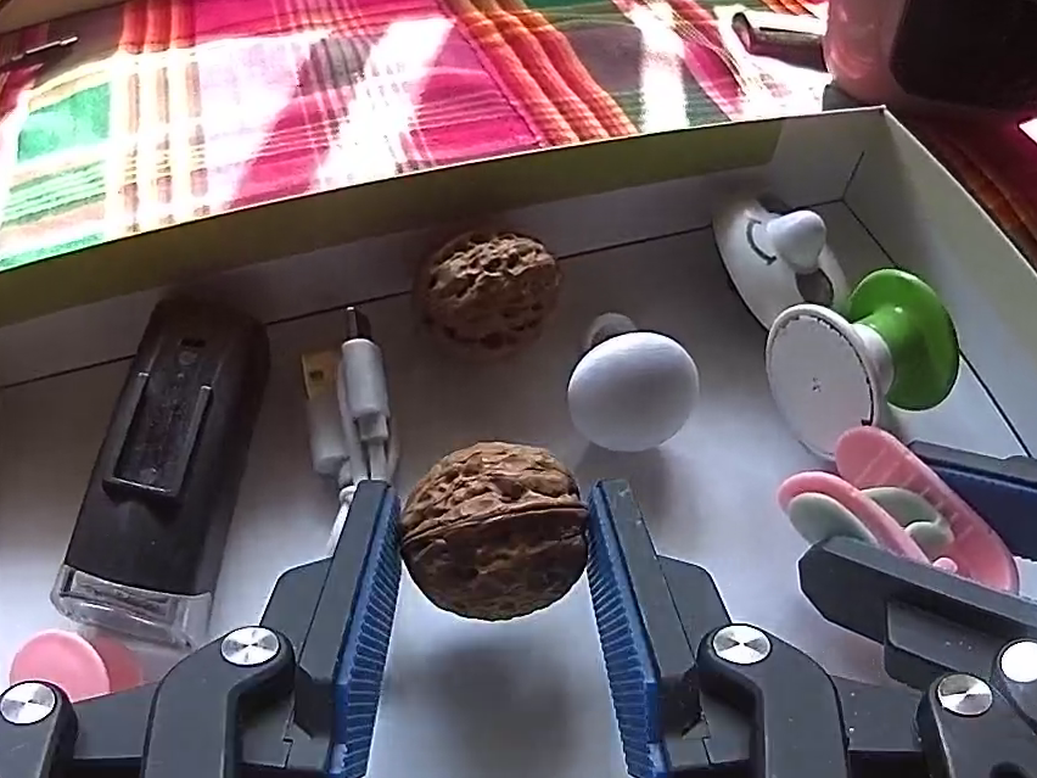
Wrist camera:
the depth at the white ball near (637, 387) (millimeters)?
137 mm
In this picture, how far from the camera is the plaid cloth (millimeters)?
262 mm
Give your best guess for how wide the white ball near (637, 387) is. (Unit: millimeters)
26 mm
